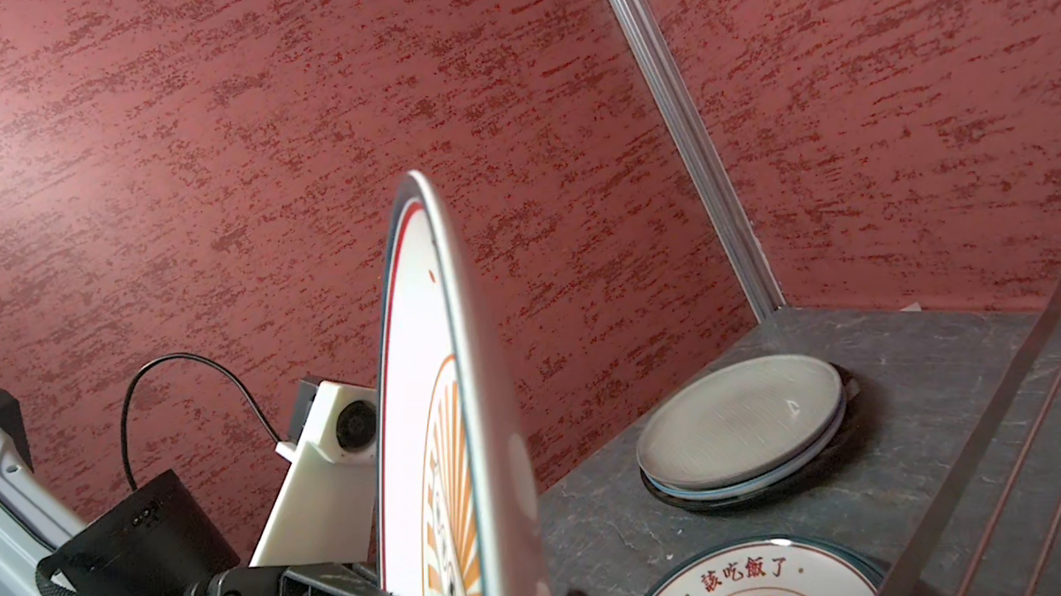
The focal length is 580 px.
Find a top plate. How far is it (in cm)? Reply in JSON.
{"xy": [755, 409], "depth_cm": 59.1}
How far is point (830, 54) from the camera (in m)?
0.610
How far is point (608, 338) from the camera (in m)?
0.832
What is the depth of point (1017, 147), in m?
0.505
